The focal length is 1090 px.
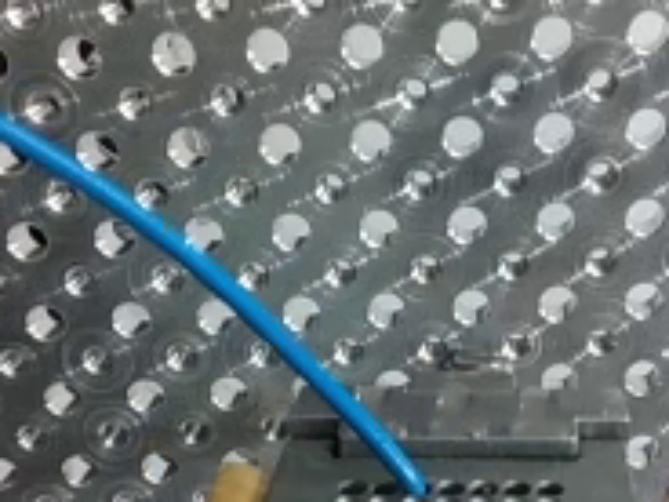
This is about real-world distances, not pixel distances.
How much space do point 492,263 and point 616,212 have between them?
0.032 m

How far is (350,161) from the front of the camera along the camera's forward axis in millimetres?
257

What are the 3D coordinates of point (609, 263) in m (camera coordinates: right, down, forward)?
(0.065, 0.003, 0.257)

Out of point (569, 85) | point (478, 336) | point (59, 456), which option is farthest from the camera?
point (59, 456)

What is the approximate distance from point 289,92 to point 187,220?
3.9 centimetres

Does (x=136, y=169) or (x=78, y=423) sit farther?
(x=78, y=423)

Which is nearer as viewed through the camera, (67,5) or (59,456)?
(67,5)

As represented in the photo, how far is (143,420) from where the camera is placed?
285 mm

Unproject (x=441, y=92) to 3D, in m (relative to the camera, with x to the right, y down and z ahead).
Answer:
(0.024, -0.036, 0.249)

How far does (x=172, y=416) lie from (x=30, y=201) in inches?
2.45

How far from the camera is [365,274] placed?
0.265 meters

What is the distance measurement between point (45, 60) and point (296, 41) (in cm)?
5.6

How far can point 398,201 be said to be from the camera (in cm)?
25.8

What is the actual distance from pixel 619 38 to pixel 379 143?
5.9cm

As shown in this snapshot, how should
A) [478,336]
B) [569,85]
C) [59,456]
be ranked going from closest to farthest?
[569,85] → [478,336] → [59,456]

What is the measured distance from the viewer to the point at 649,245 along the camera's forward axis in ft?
0.832

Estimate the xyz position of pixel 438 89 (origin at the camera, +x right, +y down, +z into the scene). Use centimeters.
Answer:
(2.3, -3.6, 24.9)

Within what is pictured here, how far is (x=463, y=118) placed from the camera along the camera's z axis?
0.250 metres

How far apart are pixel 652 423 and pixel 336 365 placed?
81 millimetres

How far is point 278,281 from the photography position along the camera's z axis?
269mm

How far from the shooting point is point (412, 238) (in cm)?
26.1

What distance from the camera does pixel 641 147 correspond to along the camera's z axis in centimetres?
24.7
